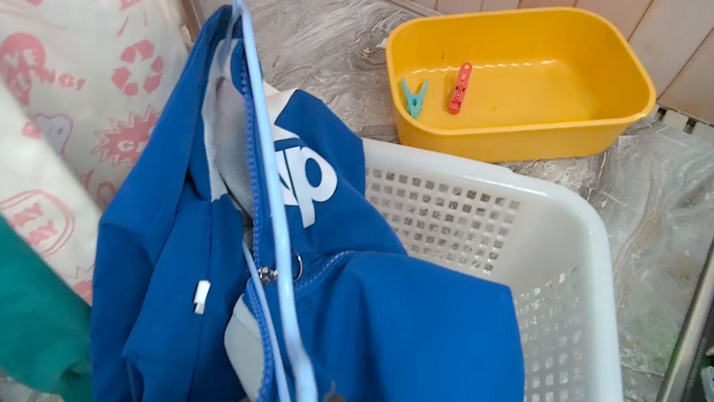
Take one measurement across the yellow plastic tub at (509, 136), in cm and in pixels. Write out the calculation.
Real span ~ 17.0 cm
Edges: (516, 9), (527, 161)
Span in the image = sqrt((527 - 516)**2 + (161 - 9)**2) = 152 px
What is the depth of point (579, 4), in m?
0.508
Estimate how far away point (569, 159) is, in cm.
42.5
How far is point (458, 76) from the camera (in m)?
0.464
